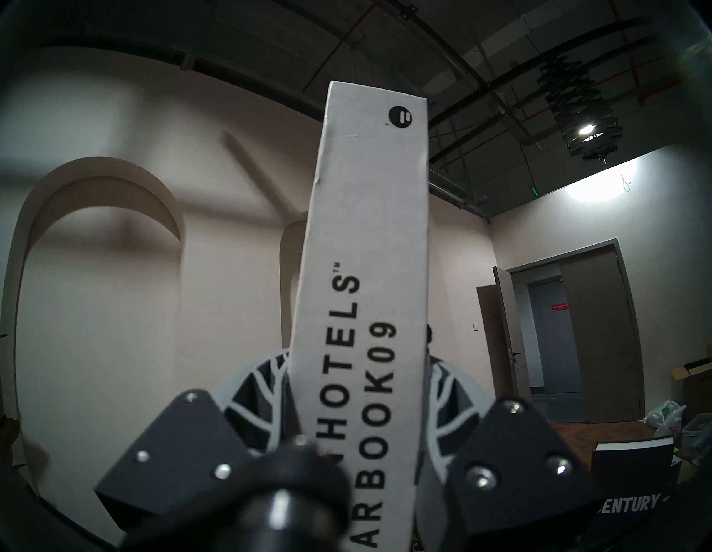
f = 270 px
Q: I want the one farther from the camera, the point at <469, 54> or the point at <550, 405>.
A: point at <550, 405>
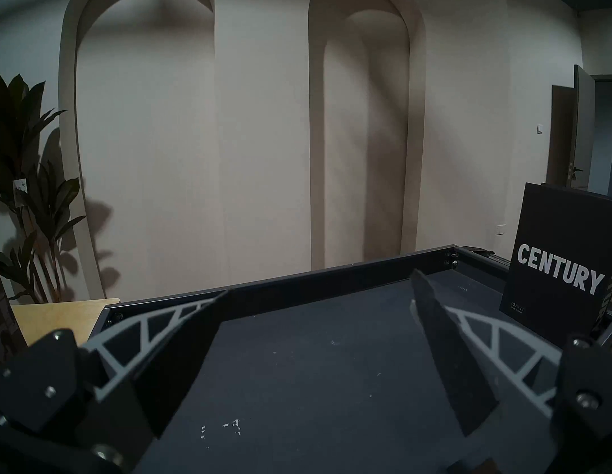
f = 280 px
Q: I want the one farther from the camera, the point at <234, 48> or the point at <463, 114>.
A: point at <463, 114>
